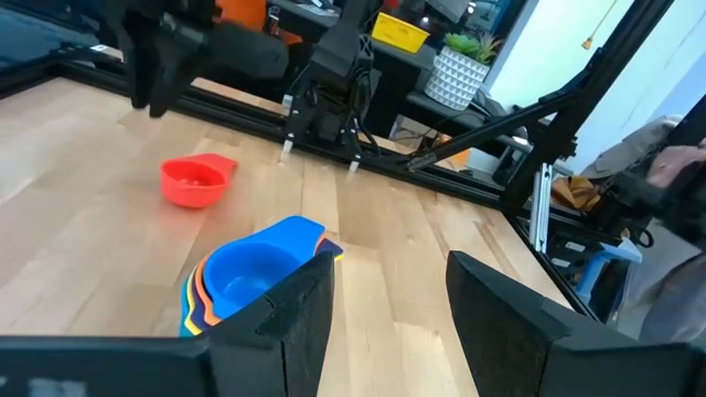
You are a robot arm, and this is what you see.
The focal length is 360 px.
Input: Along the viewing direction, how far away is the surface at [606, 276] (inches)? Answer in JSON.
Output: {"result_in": 42.5}
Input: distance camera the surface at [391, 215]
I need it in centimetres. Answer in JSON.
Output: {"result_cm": 49.6}
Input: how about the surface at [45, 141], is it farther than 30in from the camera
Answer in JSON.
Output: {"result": false}
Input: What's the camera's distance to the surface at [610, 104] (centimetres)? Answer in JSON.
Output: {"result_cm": 291.9}
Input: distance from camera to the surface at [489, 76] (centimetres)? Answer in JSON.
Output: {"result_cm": 325.2}
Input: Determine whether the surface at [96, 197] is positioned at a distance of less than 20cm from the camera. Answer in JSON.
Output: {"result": false}
